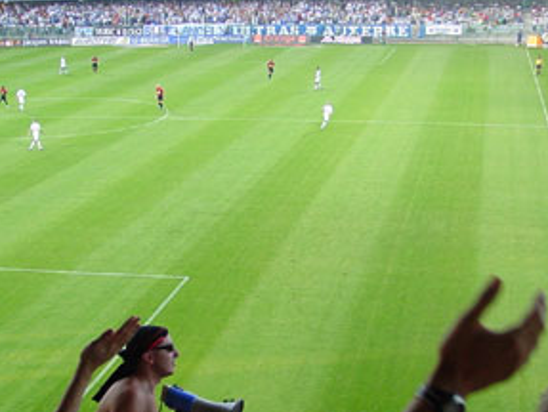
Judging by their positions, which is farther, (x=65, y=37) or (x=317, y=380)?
(x=65, y=37)

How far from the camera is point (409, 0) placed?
6773 centimetres

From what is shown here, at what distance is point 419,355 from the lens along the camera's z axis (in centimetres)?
1451

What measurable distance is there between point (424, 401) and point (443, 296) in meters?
15.2

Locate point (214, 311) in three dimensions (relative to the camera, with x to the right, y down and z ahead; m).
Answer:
(-0.87, 1.56, 16.26)

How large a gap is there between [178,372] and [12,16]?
57687 mm

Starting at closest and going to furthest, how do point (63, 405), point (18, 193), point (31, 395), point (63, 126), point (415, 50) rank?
point (63, 405), point (31, 395), point (18, 193), point (63, 126), point (415, 50)

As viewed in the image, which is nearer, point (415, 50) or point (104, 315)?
point (104, 315)

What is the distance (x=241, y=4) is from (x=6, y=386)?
55.5 meters

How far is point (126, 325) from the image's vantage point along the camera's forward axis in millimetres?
4838

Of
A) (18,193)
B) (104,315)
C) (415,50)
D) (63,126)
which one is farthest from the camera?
(415,50)

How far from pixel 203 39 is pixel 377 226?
39.8 m

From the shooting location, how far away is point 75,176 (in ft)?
83.9

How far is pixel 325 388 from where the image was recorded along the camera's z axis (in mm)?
13432

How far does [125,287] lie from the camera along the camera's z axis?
17363 millimetres

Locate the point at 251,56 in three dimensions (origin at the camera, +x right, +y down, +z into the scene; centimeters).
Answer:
(-107, -686, 5157)

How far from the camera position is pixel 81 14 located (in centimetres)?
6707

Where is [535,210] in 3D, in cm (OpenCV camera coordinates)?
(515, 11, 2224)

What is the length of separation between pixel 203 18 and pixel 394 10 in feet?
36.0

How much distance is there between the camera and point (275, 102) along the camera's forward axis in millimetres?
36514

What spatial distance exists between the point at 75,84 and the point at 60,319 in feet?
89.9

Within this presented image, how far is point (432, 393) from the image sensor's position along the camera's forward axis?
2024 mm

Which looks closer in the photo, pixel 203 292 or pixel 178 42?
pixel 203 292
